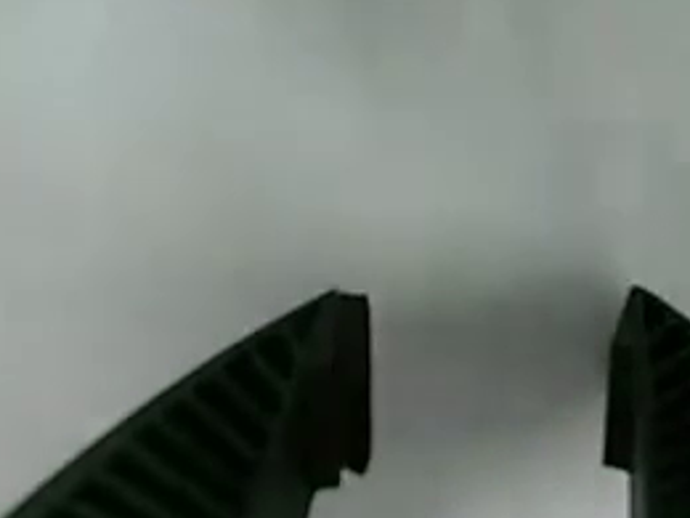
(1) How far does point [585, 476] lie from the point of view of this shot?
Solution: 5.9 in
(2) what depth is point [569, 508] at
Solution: 5.9 in
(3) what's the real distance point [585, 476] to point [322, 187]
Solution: 1.9 in
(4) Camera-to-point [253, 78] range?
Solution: 5.8 in
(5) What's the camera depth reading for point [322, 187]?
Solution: 5.9 in
